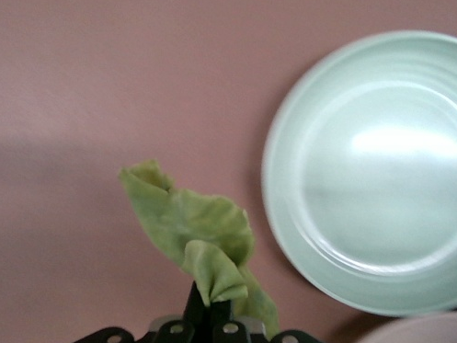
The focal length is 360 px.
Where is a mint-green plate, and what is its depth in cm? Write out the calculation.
Pixel: (394, 168)
Edges: (394, 32), (394, 314)
Size in pixels = 314 - 32 = 282 px
Real size ≈ 20.0 cm
Depth = focal length · real size / size in pixels = 360 · 20.0 / 282 = 25.5 cm
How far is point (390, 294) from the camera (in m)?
0.265
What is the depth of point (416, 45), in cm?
24.5
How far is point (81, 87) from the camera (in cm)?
27.1
